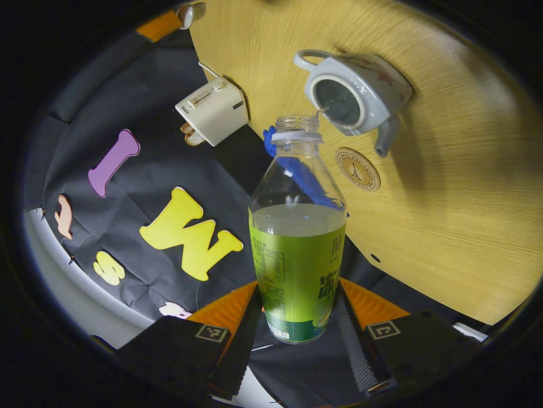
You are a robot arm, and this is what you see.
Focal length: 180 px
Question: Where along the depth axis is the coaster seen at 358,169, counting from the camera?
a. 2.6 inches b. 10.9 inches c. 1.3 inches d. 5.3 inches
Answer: b. 10.9 inches

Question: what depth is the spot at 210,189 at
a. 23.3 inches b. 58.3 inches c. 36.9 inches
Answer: a. 23.3 inches

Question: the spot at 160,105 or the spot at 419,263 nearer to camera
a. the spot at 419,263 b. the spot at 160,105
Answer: a. the spot at 419,263

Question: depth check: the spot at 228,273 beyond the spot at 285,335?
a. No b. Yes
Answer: b. Yes

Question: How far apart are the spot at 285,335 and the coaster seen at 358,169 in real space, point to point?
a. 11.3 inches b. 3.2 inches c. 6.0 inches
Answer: a. 11.3 inches

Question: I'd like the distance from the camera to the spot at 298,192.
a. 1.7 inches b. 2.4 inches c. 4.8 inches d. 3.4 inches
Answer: d. 3.4 inches

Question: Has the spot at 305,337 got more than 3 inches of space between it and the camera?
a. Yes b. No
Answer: a. Yes

